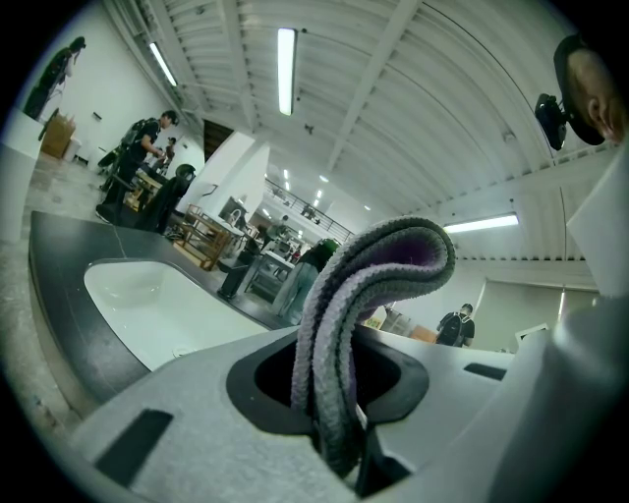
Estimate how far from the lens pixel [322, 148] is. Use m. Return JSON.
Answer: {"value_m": 2.522}
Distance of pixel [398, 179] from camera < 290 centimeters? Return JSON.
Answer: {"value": true}
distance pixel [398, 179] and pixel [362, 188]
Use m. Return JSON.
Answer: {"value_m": 0.873}
